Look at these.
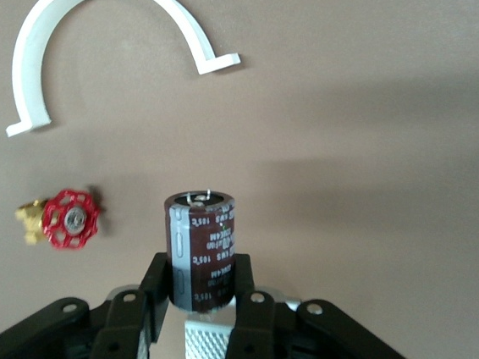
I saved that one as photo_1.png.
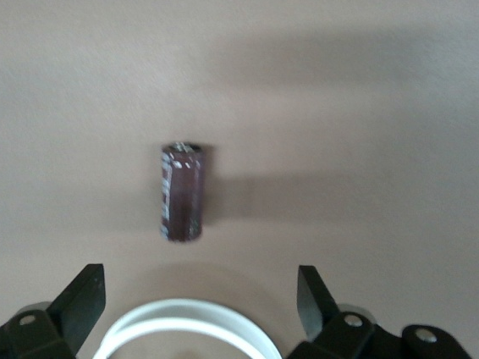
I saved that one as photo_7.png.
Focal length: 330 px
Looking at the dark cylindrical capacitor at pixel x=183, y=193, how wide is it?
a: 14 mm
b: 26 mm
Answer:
b
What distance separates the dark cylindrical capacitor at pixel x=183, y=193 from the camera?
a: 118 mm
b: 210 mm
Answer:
b
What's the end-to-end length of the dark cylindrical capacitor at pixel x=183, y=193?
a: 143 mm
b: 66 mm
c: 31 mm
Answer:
b
